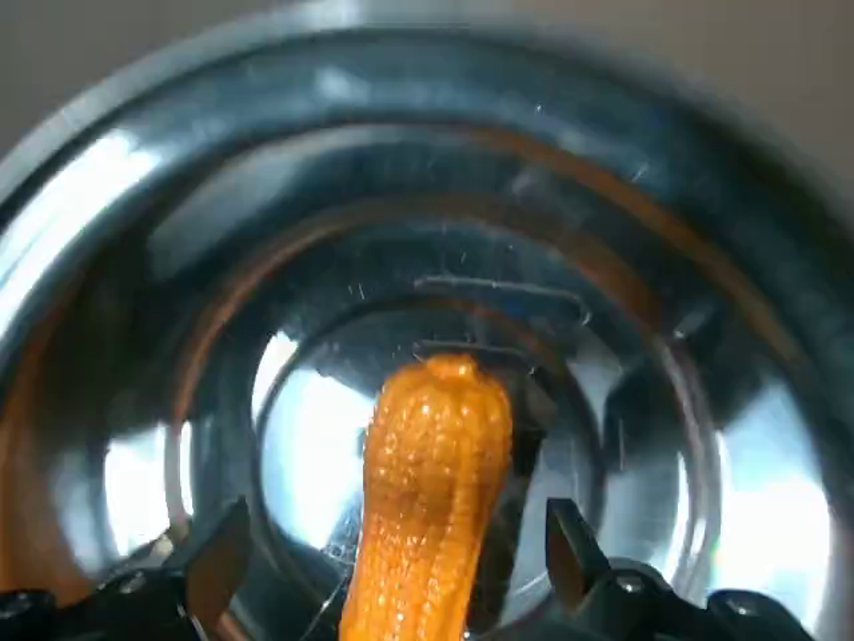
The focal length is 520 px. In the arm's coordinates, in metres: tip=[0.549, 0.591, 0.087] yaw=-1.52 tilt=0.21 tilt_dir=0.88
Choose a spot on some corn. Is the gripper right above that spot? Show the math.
Corn: at (433, 453)
Spot straight below the gripper: (400, 503)
Error right in the image ≈ 0.010 m
Error up in the image ≈ 0.016 m
Image right, in the arm's axes = (cos(yaw), sin(yaw)) = (cos(-1.52), sin(-1.52)) = (0.051, -0.999)
Image up, in the arm's axes = (-sin(yaw), cos(yaw)) = (0.999, 0.051)
Move = error right × image right + error up × image up = 0.010 × (0.051, -0.999) + 0.016 × (0.999, 0.051) = (0.016, -0.009) m
Target = tip + move = (0.549, 0.591) + (0.016, -0.009) = (0.565, 0.582) m
Distance to move = √(0.016² + (-0.009)²) = 0.018 m
Lined up (within 0.02 m)? 0.018 < 0.02, so yes
